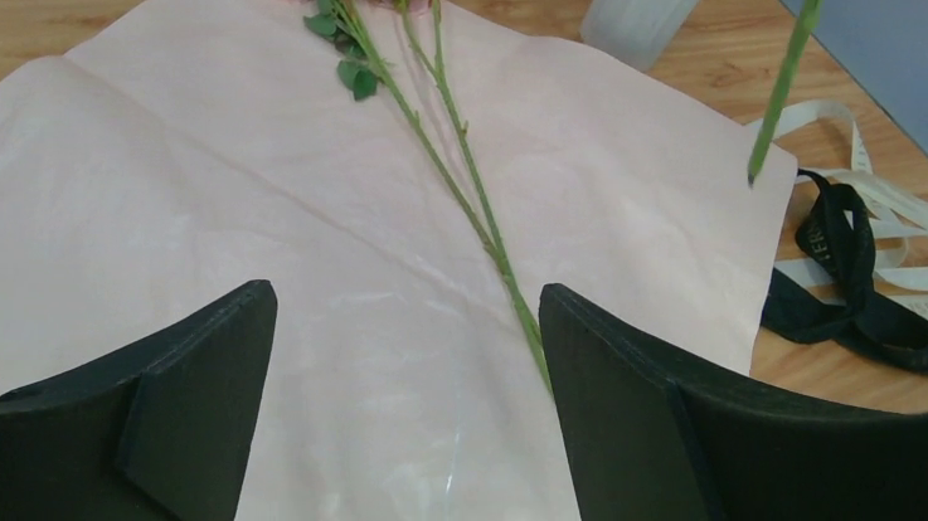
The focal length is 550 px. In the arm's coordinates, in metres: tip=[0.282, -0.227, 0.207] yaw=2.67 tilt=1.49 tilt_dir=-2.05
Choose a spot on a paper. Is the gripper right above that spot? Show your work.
Paper: at (168, 168)
Spot straight below the gripper: (353, 451)
Offset right in the image ≈ -0.145 m
Offset up in the image ≈ 0.177 m
Image right, in the arm's axes = (cos(yaw), sin(yaw)) = (cos(2.67), sin(2.67)) = (-0.891, 0.454)
Image up, in the arm's axes = (-sin(yaw), cos(yaw)) = (-0.454, -0.891)
Move = offset right × image right + offset up × image up = -0.145 × (-0.891, 0.454) + 0.177 × (-0.454, -0.891) = (0.049, -0.224) m
Goal = tip + move = (0.282, -0.227) + (0.049, -0.224) = (0.331, -0.451) m
Length of the move = √(0.049² + (-0.224)²) = 0.229 m
Lined up (within 0.02 m)? 0.229 ≥ 0.02, so no
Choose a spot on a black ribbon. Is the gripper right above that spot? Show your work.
Black ribbon: at (873, 325)
Spot straight below the gripper: (353, 451)
Offset right in the image ≈ 0.367 m
Offset up in the image ≈ 0.102 m
Image right, in the arm's axes = (cos(yaw), sin(yaw)) = (cos(2.67), sin(2.67)) = (-0.891, 0.454)
Image up, in the arm's axes = (-sin(yaw), cos(yaw)) = (-0.454, -0.891)
Move = offset right × image right + offset up × image up = 0.367 × (-0.891, 0.454) + 0.102 × (-0.454, -0.891) = (-0.373, 0.076) m
Goal = tip + move = (0.282, -0.227) + (-0.373, 0.076) = (-0.091, -0.151) m
Length of the move = √((-0.373)² + 0.076²) = 0.381 m
Lined up (within 0.02 m)? 0.381 ≥ 0.02, so no
